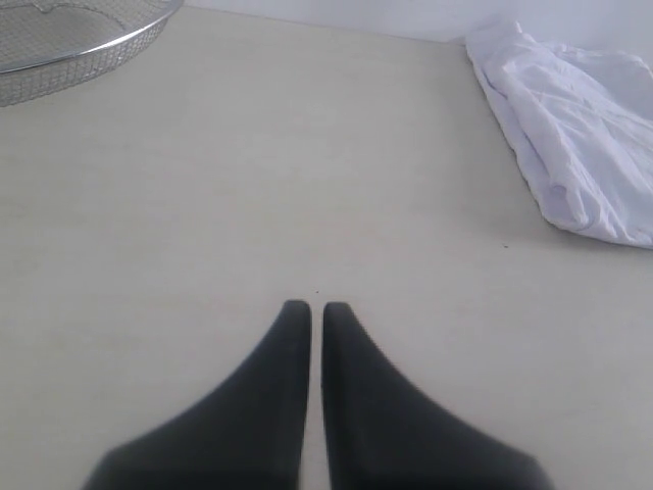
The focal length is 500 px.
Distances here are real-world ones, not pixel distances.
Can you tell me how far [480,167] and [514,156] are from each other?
2.06 inches

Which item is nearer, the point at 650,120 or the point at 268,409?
the point at 268,409

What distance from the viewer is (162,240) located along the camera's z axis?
13.45 inches

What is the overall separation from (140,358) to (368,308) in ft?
0.484

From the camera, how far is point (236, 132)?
1.425ft

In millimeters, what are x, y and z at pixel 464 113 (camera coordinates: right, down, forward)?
(150, -116, 540)

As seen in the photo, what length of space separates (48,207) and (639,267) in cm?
47.1

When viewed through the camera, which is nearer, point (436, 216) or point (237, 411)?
point (237, 411)

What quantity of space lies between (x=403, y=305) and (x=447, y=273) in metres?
0.053

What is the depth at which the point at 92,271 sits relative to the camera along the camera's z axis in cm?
31.5

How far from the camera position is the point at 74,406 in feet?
0.857

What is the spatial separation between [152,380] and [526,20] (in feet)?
1.907

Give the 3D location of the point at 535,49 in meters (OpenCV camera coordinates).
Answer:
(0.246, -0.202, 0.592)

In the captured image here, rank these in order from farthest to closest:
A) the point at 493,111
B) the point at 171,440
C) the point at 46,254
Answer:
the point at 493,111 > the point at 46,254 > the point at 171,440

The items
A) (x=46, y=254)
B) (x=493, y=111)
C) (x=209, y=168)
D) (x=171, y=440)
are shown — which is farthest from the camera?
(x=493, y=111)

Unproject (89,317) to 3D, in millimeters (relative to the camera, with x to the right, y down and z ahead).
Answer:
(-137, 56, 294)

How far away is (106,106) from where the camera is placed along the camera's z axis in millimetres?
419

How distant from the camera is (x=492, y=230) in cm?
42.9

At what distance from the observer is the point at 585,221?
431mm

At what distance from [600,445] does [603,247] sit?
7.54 inches

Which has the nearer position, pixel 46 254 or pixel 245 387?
pixel 245 387

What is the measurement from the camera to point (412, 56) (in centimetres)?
59.7

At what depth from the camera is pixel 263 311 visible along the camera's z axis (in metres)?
0.322
